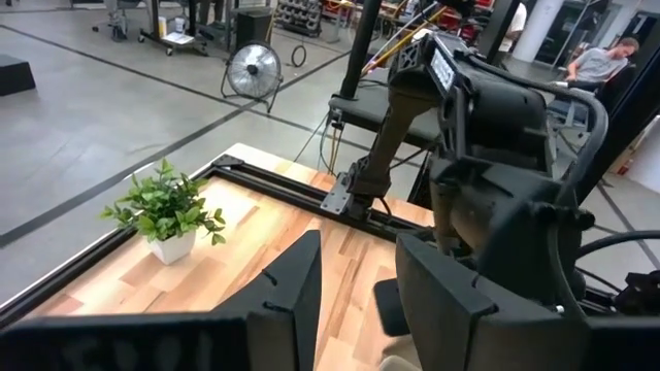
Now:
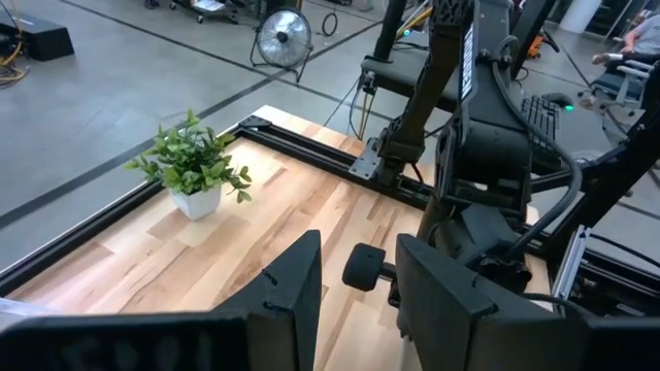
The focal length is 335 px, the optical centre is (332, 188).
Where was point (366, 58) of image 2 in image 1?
[333, 96]
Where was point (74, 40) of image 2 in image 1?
[36, 74]
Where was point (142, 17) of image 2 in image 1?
[109, 49]
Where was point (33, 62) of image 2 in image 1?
out of view
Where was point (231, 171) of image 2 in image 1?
[205, 214]
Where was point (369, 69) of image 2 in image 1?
[336, 107]
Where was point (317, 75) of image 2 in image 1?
[287, 105]
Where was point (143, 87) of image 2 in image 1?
[110, 120]
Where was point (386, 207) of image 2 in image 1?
[357, 240]
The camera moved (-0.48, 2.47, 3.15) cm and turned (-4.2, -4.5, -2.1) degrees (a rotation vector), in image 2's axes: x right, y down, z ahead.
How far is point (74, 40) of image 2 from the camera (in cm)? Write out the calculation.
Same point in image 1: (36, 74)
Lens distortion: small
Corrected for the turn = (36, 74) rotated by (4.2, 4.5, 2.1) degrees = (77, 44)
Disparity in y = 44 - 40 = 4 px, too small to triangulate
Estimated depth ~ 298.5 cm
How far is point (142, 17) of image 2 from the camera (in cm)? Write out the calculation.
Same point in image 1: (109, 49)
Lens distortion: small
Corrected for the turn = (109, 49) rotated by (4.2, 4.5, 2.1) degrees = (144, 19)
Disparity in x = 144 - 142 = 2 px, too small to triangulate
Estimated depth ~ 372.8 cm
